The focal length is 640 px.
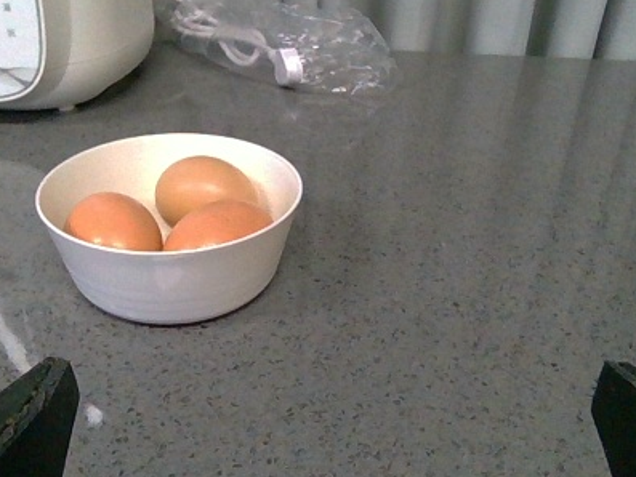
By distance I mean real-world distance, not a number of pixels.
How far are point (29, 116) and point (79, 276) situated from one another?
26.8 centimetres

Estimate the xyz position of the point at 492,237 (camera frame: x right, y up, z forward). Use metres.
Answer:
(0.095, 0.000, 0.357)

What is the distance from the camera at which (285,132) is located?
47.7 centimetres

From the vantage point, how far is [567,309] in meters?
0.30

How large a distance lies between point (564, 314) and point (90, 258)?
211 mm

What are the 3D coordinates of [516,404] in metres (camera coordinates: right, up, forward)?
(0.075, -0.063, 0.249)

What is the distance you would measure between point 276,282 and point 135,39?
0.31 m

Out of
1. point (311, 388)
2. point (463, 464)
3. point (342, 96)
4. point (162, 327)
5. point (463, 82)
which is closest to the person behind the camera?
point (463, 464)

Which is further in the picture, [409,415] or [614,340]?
[614,340]

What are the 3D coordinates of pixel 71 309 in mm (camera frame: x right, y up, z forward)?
(-112, -32, 281)

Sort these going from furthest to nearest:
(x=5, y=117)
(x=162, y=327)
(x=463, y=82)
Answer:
(x=463, y=82) → (x=5, y=117) → (x=162, y=327)

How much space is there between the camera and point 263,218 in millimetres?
284

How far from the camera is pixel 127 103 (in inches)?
20.20

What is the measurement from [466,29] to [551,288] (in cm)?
47.8

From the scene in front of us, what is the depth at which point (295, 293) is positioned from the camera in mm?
302

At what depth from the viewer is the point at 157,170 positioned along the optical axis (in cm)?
33.3

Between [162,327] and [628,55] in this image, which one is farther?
[628,55]

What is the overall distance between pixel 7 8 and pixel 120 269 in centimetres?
26.5

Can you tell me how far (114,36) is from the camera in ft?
1.56

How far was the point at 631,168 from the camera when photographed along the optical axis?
0.45 meters

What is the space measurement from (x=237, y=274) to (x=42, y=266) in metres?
0.11

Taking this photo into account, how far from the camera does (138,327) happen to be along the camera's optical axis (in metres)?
0.27

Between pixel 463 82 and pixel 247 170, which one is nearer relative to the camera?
pixel 247 170
